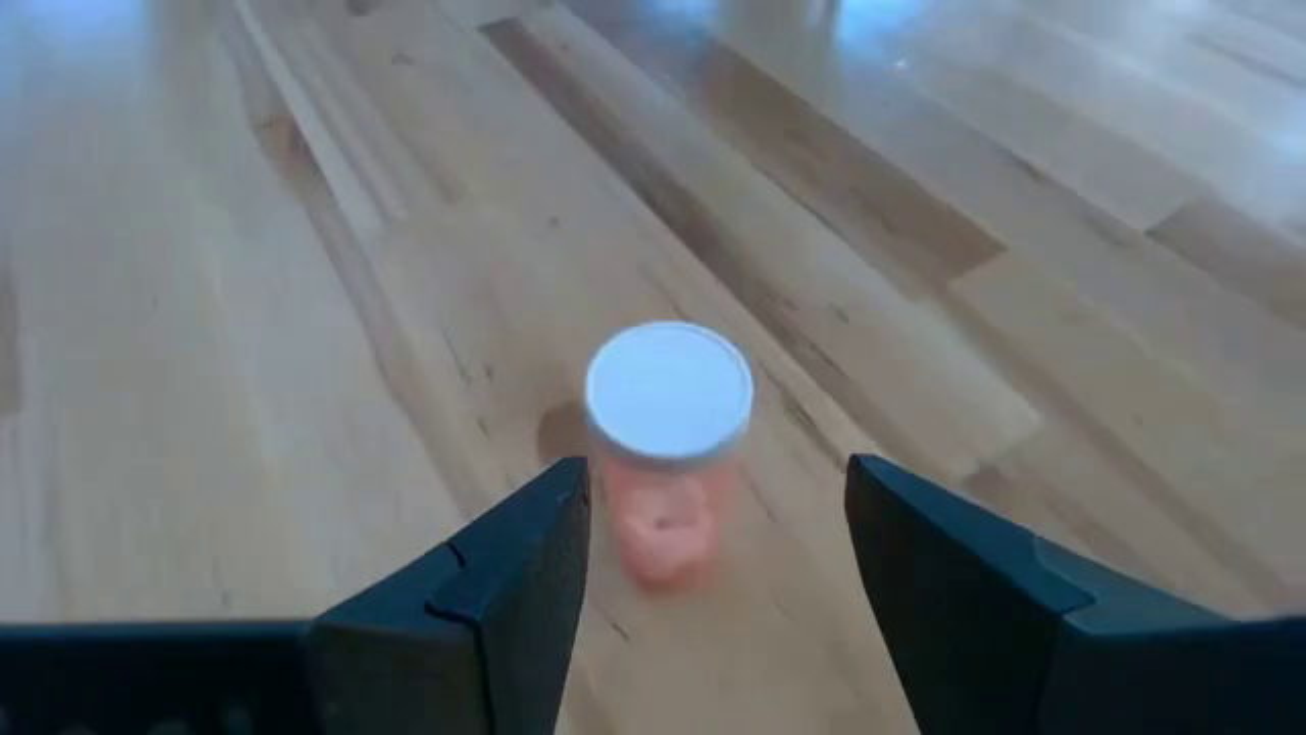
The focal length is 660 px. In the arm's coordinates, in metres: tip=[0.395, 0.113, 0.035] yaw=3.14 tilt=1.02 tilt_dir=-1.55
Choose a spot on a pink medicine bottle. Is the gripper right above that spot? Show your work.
Pink medicine bottle: at (668, 380)
Spot straight below the gripper: (731, 482)
Offset right in the image ≈ -0.010 m
Offset up in the image ≈ 0.011 m
Image right, in the arm's axes = (cos(yaw), sin(yaw)) = (cos(3.14), sin(3.14)) = (-1.000, 0.002)
Image up, in the arm's axes = (-sin(yaw), cos(yaw)) = (-0.002, -1.000)
Move = offset right * image right + offset up * image up = -0.010 * (-1.000, 0.002) + 0.011 * (-0.002, -1.000) = (0.010, -0.011) m
Target = tip + move = (0.395, 0.113) + (0.010, -0.011) = (0.405, 0.102) m
Length of the move = sqrt(0.010^2 + (-0.011)^2) = 0.015 m
Lined up (within 0.02 m)? 0.015 < 0.02, so yes
